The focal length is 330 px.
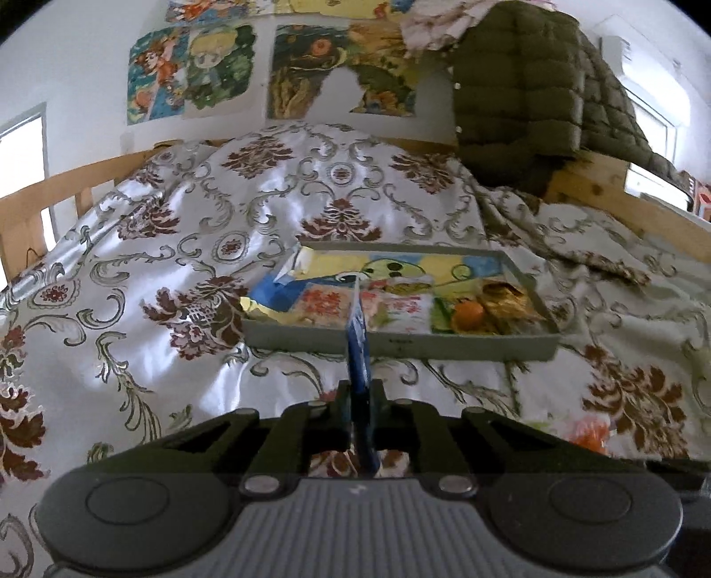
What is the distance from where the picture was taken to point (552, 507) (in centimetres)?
4.5

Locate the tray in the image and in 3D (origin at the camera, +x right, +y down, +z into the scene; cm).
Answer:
(400,347), at (4.0, 3.9, 32.5)

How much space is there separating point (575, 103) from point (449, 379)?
2.395ft

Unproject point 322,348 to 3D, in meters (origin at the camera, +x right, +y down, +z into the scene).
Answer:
(-0.038, 0.041, 0.331)

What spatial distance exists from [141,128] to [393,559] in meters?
1.358

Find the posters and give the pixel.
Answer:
(191, 71)

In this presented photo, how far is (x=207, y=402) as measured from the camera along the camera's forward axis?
242mm

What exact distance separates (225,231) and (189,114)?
2.491 feet

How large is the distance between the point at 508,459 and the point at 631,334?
40.2cm

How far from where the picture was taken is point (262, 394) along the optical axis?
0.271 m

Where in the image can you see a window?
[25, 147]

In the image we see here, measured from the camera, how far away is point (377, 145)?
76.6 cm

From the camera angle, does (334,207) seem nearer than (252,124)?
Yes

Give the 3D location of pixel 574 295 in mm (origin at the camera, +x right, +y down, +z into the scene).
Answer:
(301, -17, 392)

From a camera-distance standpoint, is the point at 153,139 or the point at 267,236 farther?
the point at 153,139

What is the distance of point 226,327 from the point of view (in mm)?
356

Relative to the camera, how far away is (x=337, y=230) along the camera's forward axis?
0.597m

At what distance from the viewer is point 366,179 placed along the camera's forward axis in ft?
2.224

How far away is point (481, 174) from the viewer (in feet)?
2.707

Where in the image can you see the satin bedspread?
(276,200)

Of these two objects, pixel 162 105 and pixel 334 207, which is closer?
pixel 334 207
